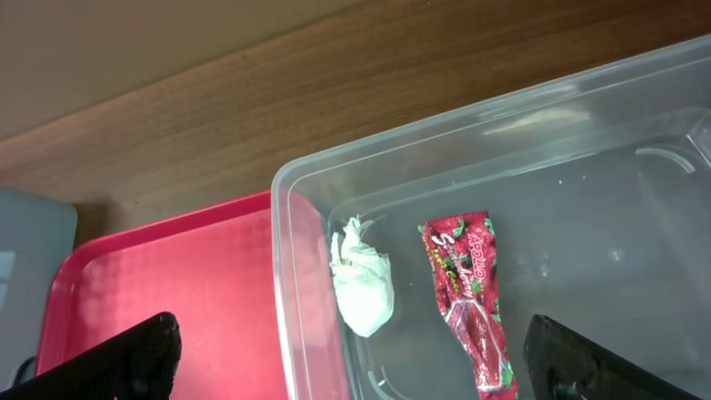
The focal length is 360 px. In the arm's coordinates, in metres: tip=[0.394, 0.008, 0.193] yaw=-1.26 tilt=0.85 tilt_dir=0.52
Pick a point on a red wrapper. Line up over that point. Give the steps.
Red wrapper: pixel (472, 306)
Going straight down, the gripper lands at: (413, 343)
Gap right in the picture ~ 0.046 m
Gap up in the picture ~ 0.025 m
Picture right, in the arm's axes = (cos(yaw), sin(yaw)) = (cos(-1.26), sin(-1.26)) = (0.306, -0.952)
Picture up, in the arm's axes = (-sin(yaw), cos(yaw)) = (0.952, 0.306)
Move = gap right * picture right + gap up * picture up = 0.046 * (0.306, -0.952) + 0.025 * (0.952, 0.306) = (0.038, -0.036) m
New position = tip + move = (0.394, 0.008) + (0.038, -0.036) = (0.432, -0.028) m
Length of the move = sqrt(0.038**2 + (-0.036)**2) = 0.052 m
Lined up before the move (within 0.02 m)? 0.052 >= 0.02, so no
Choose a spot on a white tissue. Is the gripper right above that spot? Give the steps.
White tissue: pixel (363, 291)
Going straight down, the gripper lands at: (413, 343)
Gap right in the picture ~ -0.031 m
Gap up in the picture ~ 0.035 m
Picture right, in the arm's axes = (cos(yaw), sin(yaw)) = (cos(-1.26), sin(-1.26)) = (0.306, -0.952)
Picture up, in the arm's axes = (-sin(yaw), cos(yaw)) = (0.952, 0.306)
Move = gap right * picture right + gap up * picture up = -0.031 * (0.306, -0.952) + 0.035 * (0.952, 0.306) = (0.024, 0.040) m
New position = tip + move = (0.394, 0.008) + (0.024, 0.040) = (0.418, 0.048) m
Length of the move = sqrt(0.024**2 + 0.040**2) = 0.047 m
Lined up (within 0.02 m)? 0.047 >= 0.02, so no
